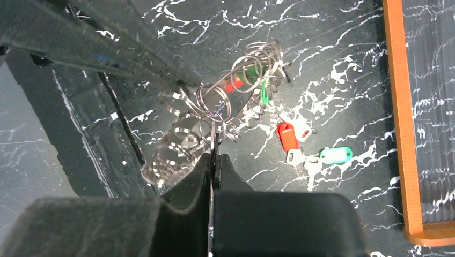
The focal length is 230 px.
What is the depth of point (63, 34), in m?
0.076
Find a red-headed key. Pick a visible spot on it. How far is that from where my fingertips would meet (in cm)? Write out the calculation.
Where the fingertips would meet: pixel (215, 158), depth ≈ 14.9 cm
Red-headed key: pixel (285, 129), depth ≈ 33.8 cm
Ahead = object depth - fingertip depth = 33.8 - 14.9 = 18.9 cm
Right of the fingertips ≈ 9.1 cm
Down from the fingertips ≈ -1.9 cm
Distance = √(ahead² + right² + down²) = √(18.9² + 9.1² + (-1.9)²) = 21.1 cm
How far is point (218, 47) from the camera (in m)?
0.343
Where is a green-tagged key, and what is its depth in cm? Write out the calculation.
Pixel: (334, 155)
Opposite edges: (319, 155), (352, 154)
Size in pixels = √((352 - 319)² + (155 - 154)²) = 33 px
True size ≈ 4.9 cm
Distance from the camera = focal length · true size / size in pixels = 230 · 4.9 / 33 = 34.2 cm
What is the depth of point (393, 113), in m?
0.340
